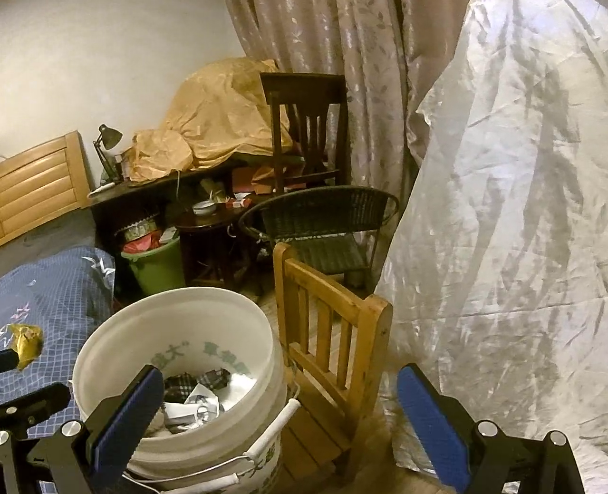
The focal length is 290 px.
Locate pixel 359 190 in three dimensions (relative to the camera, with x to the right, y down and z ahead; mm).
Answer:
(146, -148, 749)

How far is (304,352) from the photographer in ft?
1.781

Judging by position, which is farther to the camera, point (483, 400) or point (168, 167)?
point (168, 167)

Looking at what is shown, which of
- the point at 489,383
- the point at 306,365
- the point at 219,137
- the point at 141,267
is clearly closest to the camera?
the point at 489,383

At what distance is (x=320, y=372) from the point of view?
49.6 cm

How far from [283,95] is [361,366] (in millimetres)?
1012

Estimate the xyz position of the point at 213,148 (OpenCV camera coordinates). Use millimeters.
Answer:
(-451, -517, 1397)

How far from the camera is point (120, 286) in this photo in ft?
4.282

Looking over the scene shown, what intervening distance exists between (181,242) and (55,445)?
137.0 cm

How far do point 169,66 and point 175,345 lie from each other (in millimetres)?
2166

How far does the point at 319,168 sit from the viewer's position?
131.7 cm

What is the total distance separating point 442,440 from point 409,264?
0.347 meters

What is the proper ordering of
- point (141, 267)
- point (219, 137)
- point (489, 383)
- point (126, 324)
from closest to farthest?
1. point (489, 383)
2. point (126, 324)
3. point (141, 267)
4. point (219, 137)

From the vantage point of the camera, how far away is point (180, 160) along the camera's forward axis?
4.417ft

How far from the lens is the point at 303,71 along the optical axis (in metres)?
1.408

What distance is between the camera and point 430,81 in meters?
0.909

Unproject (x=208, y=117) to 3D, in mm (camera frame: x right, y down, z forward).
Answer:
(-516, -747, 1473)

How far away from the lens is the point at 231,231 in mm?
1284

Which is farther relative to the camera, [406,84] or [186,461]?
[406,84]

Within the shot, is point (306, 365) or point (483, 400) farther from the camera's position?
point (306, 365)

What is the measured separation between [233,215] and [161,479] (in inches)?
39.37

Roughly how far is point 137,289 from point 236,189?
0.748m

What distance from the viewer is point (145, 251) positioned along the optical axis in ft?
4.042
